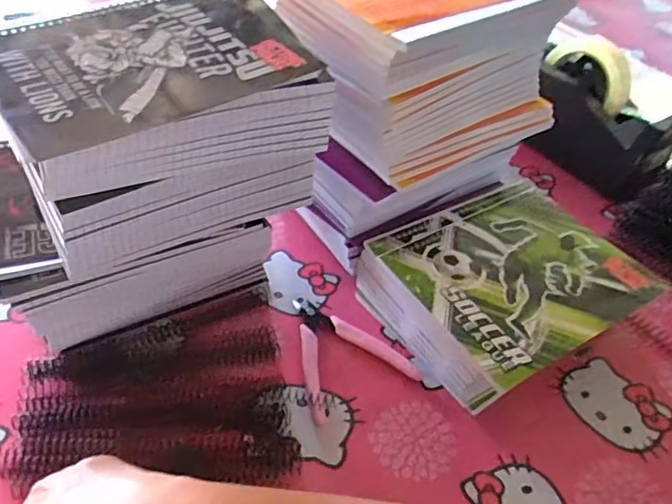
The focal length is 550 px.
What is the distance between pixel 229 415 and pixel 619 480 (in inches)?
11.76

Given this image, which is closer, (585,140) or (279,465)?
(279,465)

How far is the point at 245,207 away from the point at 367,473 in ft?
0.72

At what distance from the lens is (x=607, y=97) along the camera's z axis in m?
0.67

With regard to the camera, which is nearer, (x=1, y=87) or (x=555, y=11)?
(x=1, y=87)

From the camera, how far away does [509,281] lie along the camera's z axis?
1.609 feet

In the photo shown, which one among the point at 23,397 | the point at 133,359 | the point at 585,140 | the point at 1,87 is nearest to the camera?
the point at 1,87

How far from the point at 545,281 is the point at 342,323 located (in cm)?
17.4

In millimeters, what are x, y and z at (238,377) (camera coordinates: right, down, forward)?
(-83, 105, 452)

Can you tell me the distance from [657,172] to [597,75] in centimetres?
12.6

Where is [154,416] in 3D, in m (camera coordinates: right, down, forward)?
(-0.143, 0.129, 0.416)

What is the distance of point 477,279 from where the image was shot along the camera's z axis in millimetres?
488

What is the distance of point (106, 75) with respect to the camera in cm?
33.3

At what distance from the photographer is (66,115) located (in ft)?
0.98

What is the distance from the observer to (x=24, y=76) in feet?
1.04

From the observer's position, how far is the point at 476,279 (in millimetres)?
487

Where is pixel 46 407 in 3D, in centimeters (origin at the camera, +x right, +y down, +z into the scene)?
(-22.5, 12.1, 40.0)

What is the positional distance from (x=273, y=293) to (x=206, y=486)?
9.82 inches

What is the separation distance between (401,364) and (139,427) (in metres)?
0.22

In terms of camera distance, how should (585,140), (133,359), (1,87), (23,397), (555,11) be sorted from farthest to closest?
(585,140) → (555,11) → (133,359) → (23,397) → (1,87)

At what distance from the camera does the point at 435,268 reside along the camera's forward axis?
1.606 ft

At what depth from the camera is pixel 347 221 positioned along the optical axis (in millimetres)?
498
